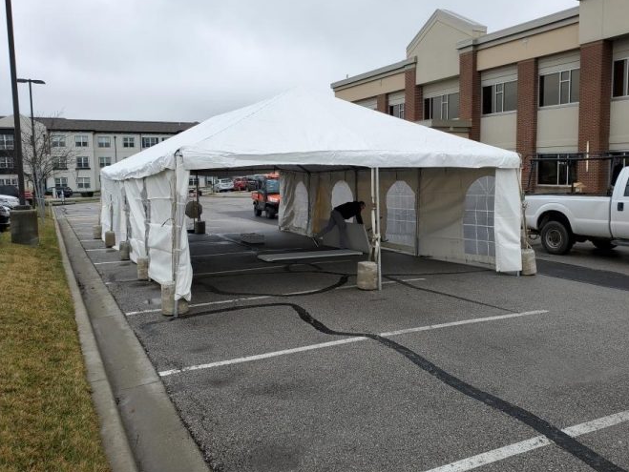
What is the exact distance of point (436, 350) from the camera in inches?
237

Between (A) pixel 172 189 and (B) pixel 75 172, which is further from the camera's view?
(B) pixel 75 172

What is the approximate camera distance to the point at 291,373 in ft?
18.0

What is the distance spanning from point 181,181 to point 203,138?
127 centimetres

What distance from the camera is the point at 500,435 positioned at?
4011 millimetres

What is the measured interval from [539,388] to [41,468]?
13.0 feet

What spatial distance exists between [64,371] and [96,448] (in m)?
1.76

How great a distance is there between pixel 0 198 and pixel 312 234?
19.2 m

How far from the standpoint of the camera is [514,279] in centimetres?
1013

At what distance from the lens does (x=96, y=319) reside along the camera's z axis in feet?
26.5

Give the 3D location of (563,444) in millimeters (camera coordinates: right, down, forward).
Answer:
(1770, 1485, 3830)

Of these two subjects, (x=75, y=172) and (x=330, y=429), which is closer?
(x=330, y=429)

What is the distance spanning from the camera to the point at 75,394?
15.8 ft

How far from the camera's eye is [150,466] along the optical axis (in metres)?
3.87

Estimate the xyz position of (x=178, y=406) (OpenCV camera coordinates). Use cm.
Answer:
(-118, 149, 483)

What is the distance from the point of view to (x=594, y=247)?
14.9 m

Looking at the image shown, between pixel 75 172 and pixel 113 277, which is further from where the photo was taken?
pixel 75 172

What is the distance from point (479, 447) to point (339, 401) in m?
1.31

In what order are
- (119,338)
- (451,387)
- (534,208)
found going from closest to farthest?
1. (451,387)
2. (119,338)
3. (534,208)

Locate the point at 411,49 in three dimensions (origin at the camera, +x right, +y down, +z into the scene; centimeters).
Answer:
(549, -1053, 3053)

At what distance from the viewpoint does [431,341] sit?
20.8 ft

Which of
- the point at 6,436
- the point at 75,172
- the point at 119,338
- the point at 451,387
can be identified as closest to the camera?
the point at 6,436

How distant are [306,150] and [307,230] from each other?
996 centimetres
